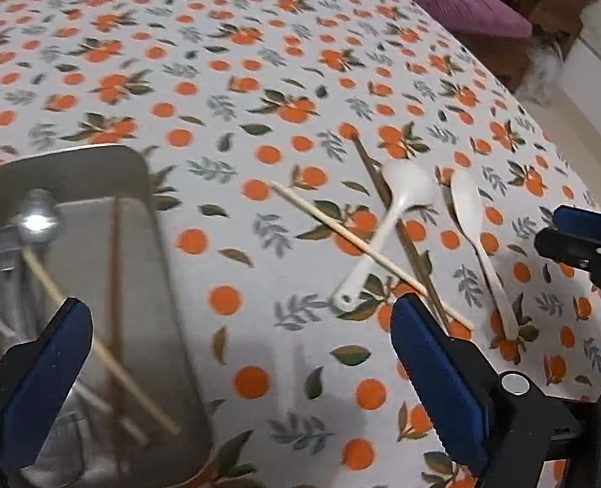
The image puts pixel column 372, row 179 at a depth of 35.3 cm.
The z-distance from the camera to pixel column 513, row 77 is 117.8 cm.
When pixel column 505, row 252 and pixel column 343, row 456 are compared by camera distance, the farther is pixel column 505, row 252.
